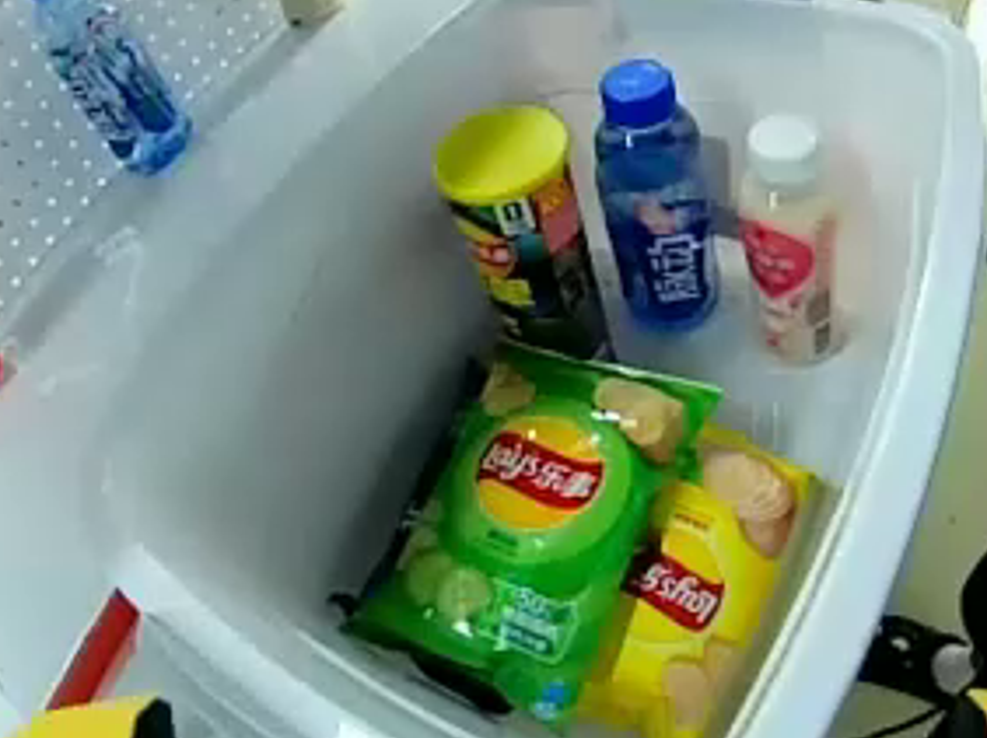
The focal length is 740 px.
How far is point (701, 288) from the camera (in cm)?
49.0
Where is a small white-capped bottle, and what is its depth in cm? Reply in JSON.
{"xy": [785, 243], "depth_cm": 39.5}
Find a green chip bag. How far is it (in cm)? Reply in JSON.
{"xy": [530, 522], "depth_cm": 35.2}
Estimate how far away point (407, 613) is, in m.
0.343
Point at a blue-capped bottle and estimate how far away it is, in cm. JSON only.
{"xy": [652, 197], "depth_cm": 40.8}
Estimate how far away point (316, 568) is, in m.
0.401
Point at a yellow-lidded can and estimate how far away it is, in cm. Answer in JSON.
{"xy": [516, 222], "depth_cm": 36.0}
